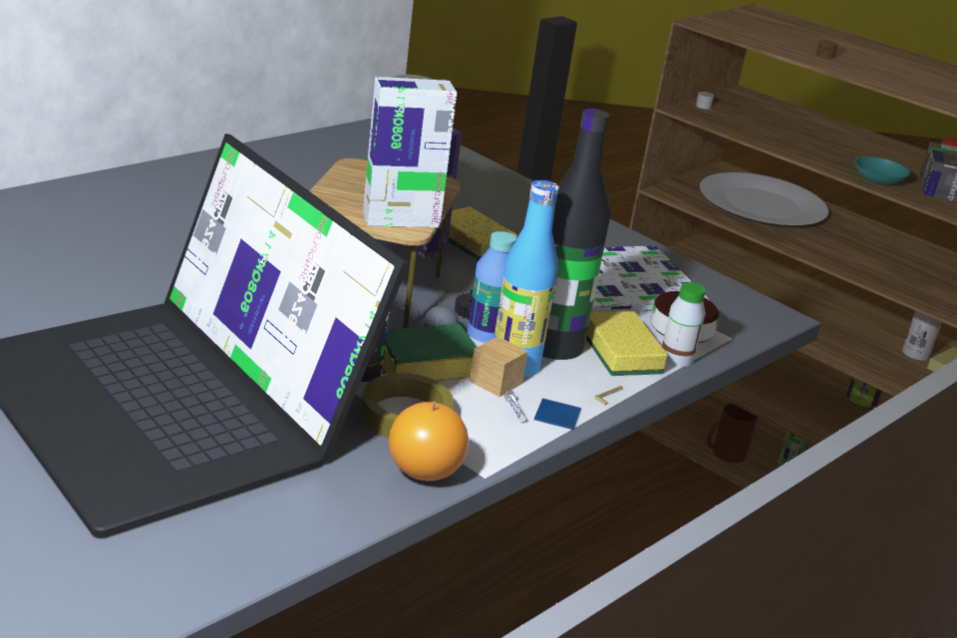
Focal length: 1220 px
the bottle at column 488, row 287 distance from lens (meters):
1.46
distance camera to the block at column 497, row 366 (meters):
1.37
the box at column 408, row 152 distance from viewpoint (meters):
1.39
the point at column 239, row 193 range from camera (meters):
1.37
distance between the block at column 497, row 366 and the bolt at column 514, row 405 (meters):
0.05
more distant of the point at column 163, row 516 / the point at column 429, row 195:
point at column 429, row 195
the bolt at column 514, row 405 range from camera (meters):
1.36
